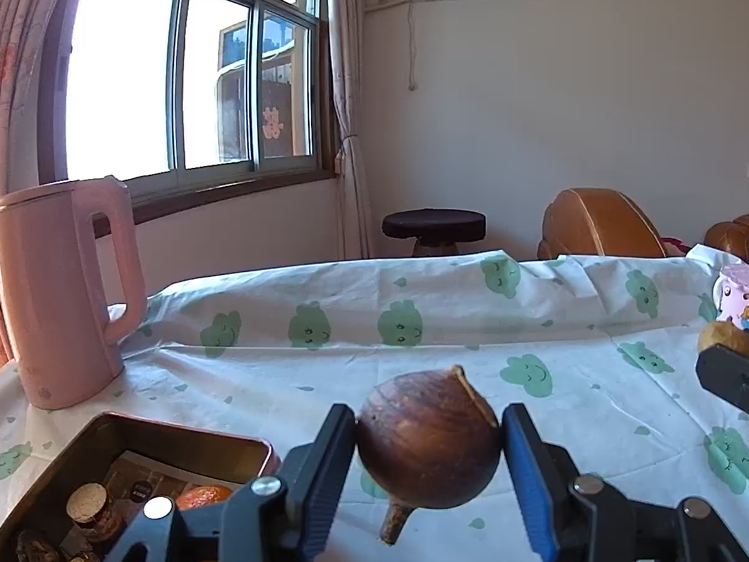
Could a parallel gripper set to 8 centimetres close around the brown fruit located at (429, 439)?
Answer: yes
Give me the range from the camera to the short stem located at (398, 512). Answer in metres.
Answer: 0.12 metres
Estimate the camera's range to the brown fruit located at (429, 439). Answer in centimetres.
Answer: 10 centimetres
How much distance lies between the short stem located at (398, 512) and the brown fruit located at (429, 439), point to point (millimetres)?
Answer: 35 millimetres
